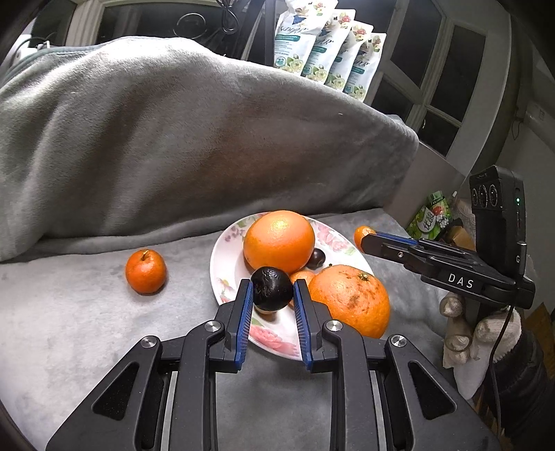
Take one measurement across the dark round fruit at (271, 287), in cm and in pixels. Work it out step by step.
Physical size ≈ 2.8 cm
Endpoints: (268, 266), (275, 312)
Size in the image = sqrt((275 - 268)^2 + (312 - 266)^2) = 47 px
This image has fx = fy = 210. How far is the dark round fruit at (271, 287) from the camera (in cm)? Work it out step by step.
Depth = focal length * physical size / size in the image = 210 * 2.8 / 47 = 12.5 cm
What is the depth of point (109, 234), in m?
0.194
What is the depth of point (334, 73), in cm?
36.5
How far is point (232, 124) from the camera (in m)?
0.175
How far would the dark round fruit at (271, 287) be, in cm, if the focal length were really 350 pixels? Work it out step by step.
Depth = focal length * physical size / size in the image = 350 * 2.8 / 47 = 20.9 cm
